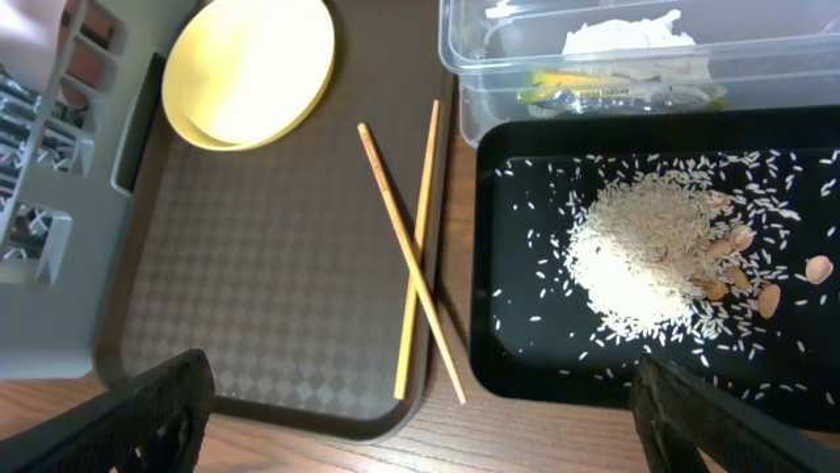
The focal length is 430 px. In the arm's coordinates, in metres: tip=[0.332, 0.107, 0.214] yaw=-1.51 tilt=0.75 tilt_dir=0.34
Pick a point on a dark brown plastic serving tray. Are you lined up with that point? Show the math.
Dark brown plastic serving tray: pixel (526, 352)
Spot straight below the gripper: (494, 372)
Error right in the image ≈ 0.023 m
Error up in the image ≈ 0.013 m
Image right, in the arm's axes = (cos(yaw), sin(yaw)) = (cos(-1.51), sin(-1.51)) = (0.061, -0.998)
Image up, in the arm's axes = (-sin(yaw), cos(yaw)) = (0.998, 0.061)
Move = error right · image right + error up · image up = 0.023 · (0.061, -0.998) + 0.013 · (0.998, 0.061) = (0.014, -0.022) m
Target = tip + move = (0.332, 0.107) + (0.014, -0.022) = (0.346, 0.085) m
Length of the move = √(0.014² + (-0.022)²) = 0.026 m
Lined up (within 0.02 m)? 0.026 ≥ 0.02, so no
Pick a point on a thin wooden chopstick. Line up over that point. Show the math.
Thin wooden chopstick: pixel (403, 238)
Spot straight below the gripper: (494, 372)
Error right in the image ≈ -0.065 m
Error up in the image ≈ 0.098 m
Image right, in the arm's axes = (cos(yaw), sin(yaw)) = (cos(-1.51), sin(-1.51)) = (0.061, -0.998)
Image up, in the arm's axes = (-sin(yaw), cos(yaw)) = (0.998, 0.061)
Move = error right · image right + error up · image up = -0.065 · (0.061, -0.998) + 0.098 · (0.998, 0.061) = (0.094, 0.071) m
Target = tip + move = (0.332, 0.107) + (0.094, 0.071) = (0.426, 0.178) m
Length of the move = √(0.094² + 0.071²) = 0.118 m
Lined up to begin with (within 0.02 m)? 0.118 ≥ 0.02, so no
